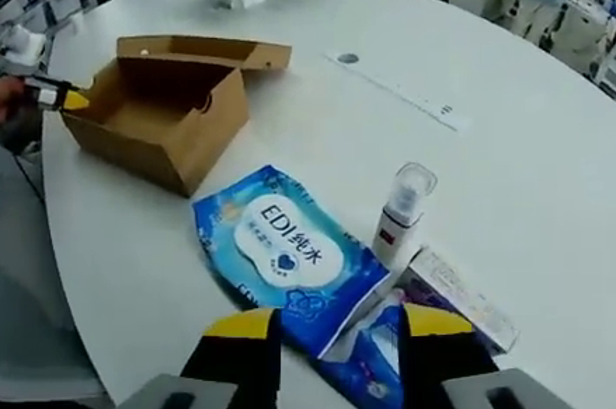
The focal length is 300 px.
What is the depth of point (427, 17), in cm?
70.6
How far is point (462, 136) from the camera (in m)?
0.411
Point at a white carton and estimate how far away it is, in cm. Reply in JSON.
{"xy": [428, 282], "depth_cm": 21.7}
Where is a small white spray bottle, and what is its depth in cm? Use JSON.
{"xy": [413, 184], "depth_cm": 20.4}
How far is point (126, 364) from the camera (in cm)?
19.9
